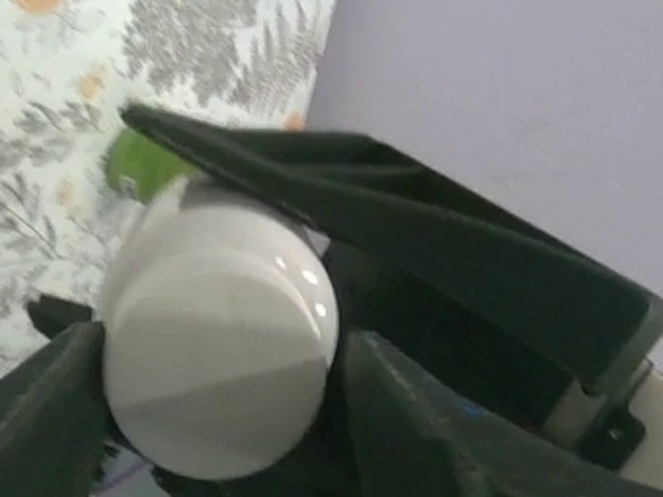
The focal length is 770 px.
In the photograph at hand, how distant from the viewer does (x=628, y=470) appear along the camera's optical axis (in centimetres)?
17.0

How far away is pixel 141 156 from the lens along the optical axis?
1.459ft

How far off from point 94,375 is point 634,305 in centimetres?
10.2

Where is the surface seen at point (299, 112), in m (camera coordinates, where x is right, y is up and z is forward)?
(-0.030, 0.123, 0.693)

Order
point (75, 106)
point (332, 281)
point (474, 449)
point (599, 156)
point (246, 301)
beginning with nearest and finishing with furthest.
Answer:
point (474, 449) → point (246, 301) → point (332, 281) → point (75, 106) → point (599, 156)

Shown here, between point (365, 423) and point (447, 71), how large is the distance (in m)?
0.603

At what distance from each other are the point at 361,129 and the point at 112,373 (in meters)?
0.626

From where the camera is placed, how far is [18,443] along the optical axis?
89mm

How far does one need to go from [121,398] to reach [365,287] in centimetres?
9.7

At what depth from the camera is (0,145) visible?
0.361m

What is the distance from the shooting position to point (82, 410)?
127mm

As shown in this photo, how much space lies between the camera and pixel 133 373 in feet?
0.423

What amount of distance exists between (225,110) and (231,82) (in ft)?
0.067

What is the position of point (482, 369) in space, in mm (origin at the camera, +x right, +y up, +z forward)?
(35, -29, 188)

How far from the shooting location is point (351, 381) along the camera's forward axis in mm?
147

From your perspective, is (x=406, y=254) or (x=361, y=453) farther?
(x=406, y=254)

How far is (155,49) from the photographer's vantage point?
0.454m

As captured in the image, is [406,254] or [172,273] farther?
[406,254]

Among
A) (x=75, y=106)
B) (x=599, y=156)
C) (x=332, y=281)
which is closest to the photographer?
(x=332, y=281)

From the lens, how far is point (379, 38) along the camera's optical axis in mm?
710

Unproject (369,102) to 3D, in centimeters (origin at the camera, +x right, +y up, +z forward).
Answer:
(3.4, 13.7, 72.7)

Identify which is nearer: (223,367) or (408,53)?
(223,367)
